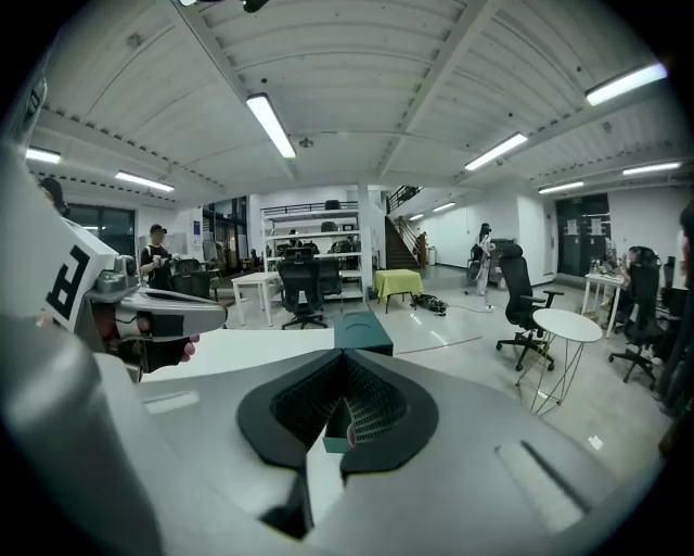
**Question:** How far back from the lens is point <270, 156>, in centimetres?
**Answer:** Around 245.3 centimetres.

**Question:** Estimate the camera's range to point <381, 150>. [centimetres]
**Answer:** Around 252.6 centimetres.

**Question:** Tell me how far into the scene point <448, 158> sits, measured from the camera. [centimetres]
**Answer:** Around 254.0 centimetres.

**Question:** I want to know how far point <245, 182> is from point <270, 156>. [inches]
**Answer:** Around 54.1 inches.

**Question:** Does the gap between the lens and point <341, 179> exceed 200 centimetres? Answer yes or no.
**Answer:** Yes.

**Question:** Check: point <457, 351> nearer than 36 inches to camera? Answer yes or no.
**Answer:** No.

